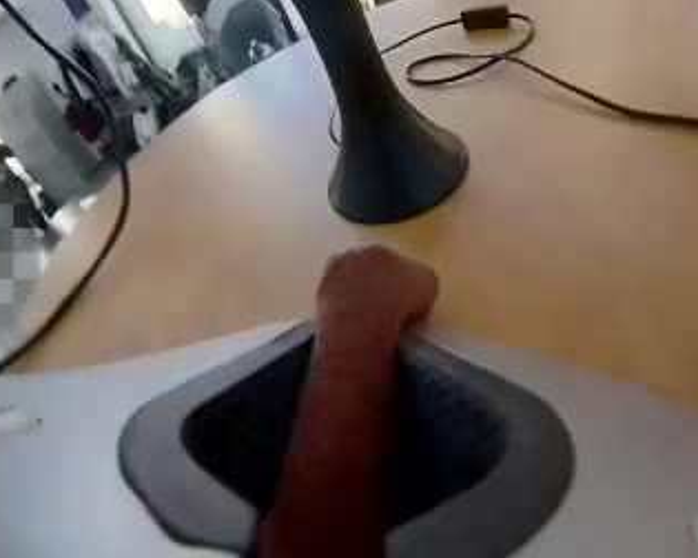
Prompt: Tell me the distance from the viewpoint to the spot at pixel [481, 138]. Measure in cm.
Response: Maybe 18.8 cm.

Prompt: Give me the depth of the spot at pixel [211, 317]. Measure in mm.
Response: It's roughly 187 mm from the lens.

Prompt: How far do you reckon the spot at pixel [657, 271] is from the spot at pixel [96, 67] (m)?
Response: Roughly 4.271 m in a straight line.

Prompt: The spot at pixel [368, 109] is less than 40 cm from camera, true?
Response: Yes

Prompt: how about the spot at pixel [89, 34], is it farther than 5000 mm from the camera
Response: No

